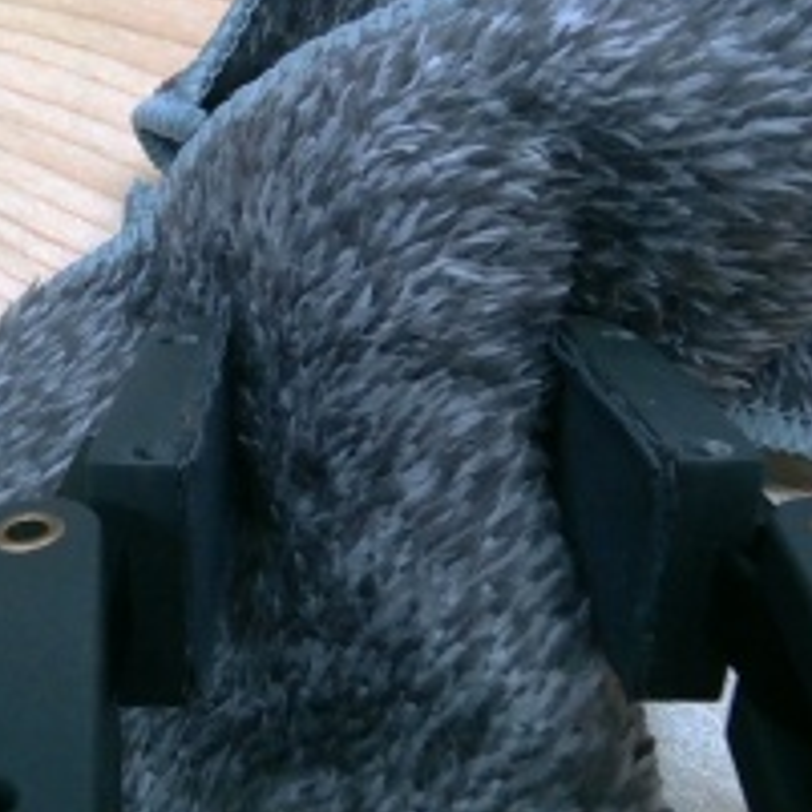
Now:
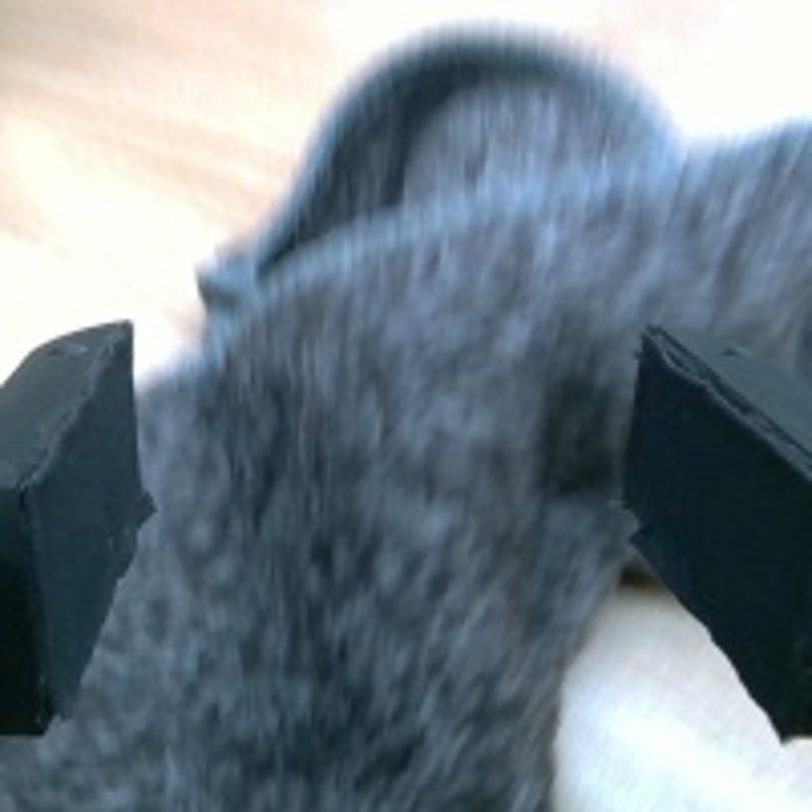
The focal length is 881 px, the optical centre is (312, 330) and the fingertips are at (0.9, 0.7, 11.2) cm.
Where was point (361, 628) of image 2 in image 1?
[390, 564]
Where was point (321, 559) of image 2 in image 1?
[311, 481]
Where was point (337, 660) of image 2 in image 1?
[361, 610]
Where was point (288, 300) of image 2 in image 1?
[224, 142]
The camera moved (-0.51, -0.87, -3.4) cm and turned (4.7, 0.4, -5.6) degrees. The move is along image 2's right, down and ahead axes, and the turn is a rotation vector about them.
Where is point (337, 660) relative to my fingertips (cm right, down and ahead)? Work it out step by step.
Match in image 1: (361, 610)
Lens distortion: small
Without the rotation = (361, 610) rotated by (-4.7, -0.4, 5.6) degrees = (324, 695)
Disparity in y = 695 - 660 = 35 px
Pixels from centre = 695 - 330 = 365 px
Depth = (focal length * move down - pixels from centre * move ahead) / disparity = (881 * (-0.87) - 365 * (-3.4)) / 35 = (-766.47 - (-1241)) / 35 = 474.53 / 35 = 13.6 cm
Right of the camera = (x - centre x) * depth / focal length = (337 - 312) * 13.6 / 881 = 0.4 cm
Down from the camera = (y - centre y) * depth / focal length = (660 - 330) * 13.6 / 881 = 5.1 cm
Offset = (right, down, depth) - fingertips = (0.4, 5.1, 13.6) - (0.9, 0.7, 11.2) = (-0.5, 4.4, 2.4) cm
Between the fingers? no
